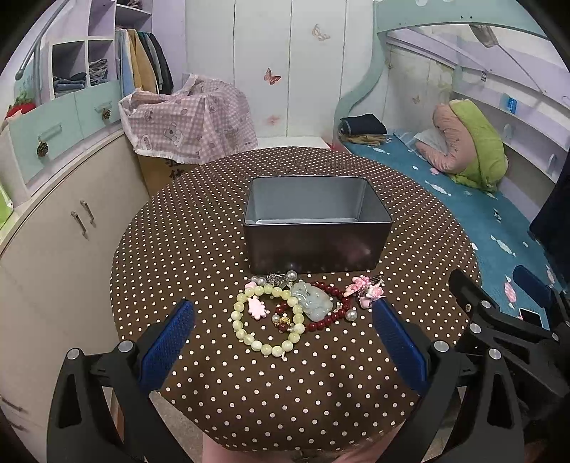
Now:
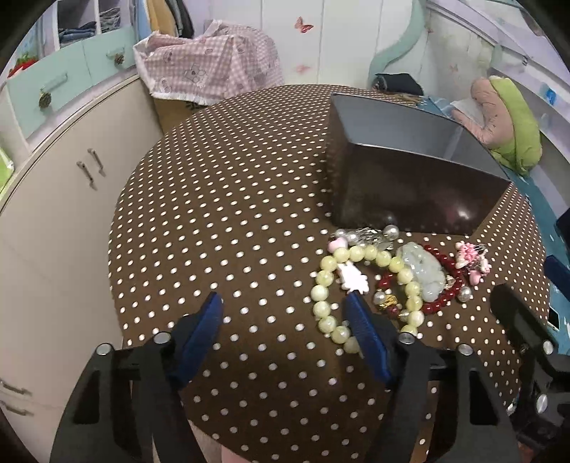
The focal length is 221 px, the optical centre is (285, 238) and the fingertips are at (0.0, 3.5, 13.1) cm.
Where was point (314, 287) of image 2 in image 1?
[232, 312]
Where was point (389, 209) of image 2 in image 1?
[295, 260]
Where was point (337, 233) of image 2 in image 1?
[251, 279]
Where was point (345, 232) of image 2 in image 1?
[257, 277]
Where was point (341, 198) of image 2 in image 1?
[252, 257]
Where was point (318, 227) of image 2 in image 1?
[242, 275]
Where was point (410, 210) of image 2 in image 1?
[313, 258]
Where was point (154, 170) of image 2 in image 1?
[139, 234]
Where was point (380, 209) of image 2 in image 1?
[289, 260]
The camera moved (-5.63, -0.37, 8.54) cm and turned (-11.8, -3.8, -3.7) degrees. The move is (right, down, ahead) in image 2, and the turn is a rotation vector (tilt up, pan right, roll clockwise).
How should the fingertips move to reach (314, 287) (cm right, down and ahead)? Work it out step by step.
Same point in image 1: (232, 312)
Lens distortion: small
With the camera's turn undone = (232, 312) rotated by (11.8, 3.8, 3.7) degrees = (246, 261)
Disparity in x = 246 − 314 = -68 px
Pixels from centre = 246 − 285 = -39 px
Depth = (focal length × move right − pixels from centre × move ahead) / disparity = (221 × (-5.63) − (-39) × 8.54) / (-68) = (-1244.23 − (-333.06)) / (-68) = -911.17 / (-68) = 13.4 cm
Right of the camera = (x − centre x) × depth / focal length = (314 − 285) × 13.4 / 221 = 1.8 cm
Down from the camera = (y − centre y) × depth / focal length = (287 − 238) × 13.4 / 221 = 3.0 cm
From the fingertips = (right, down, depth) − fingertips = (1.8, 3.0, 13.4) − (0.0, 3.5, 13.1) = (1.8, -0.5, 0.3) cm
Between the fingers? yes
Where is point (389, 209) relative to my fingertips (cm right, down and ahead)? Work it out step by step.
Same point in image 1: (295, 260)
Lens distortion: too large to triangulate
Depth by eye ≈ 13.9 cm
Right of the camera ≈ 7.2 cm
Down from the camera ≈ -2.0 cm
From the fingertips = (right, down, depth) − fingertips = (7.2, -2.0, 13.9) − (0.0, 3.5, 13.1) = (7.2, -5.5, 0.8) cm
Between the fingers? no
